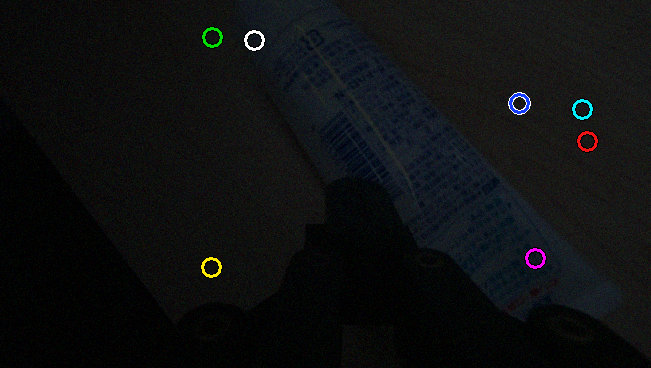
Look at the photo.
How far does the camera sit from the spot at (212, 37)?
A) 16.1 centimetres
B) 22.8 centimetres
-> A
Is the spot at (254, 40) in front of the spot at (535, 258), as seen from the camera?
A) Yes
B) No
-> B
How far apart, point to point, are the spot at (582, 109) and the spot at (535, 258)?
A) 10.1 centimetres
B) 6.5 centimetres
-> B
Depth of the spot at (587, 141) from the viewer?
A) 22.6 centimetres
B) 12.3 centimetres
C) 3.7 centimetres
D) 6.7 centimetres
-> B
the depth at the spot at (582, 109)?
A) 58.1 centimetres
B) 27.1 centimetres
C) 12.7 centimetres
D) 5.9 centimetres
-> C
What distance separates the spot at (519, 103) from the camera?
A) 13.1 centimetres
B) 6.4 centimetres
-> A
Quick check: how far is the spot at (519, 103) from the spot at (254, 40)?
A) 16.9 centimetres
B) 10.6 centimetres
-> B
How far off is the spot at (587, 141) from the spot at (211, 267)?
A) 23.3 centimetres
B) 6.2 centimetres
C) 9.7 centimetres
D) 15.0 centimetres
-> D
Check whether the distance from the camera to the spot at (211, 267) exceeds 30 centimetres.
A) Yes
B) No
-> B
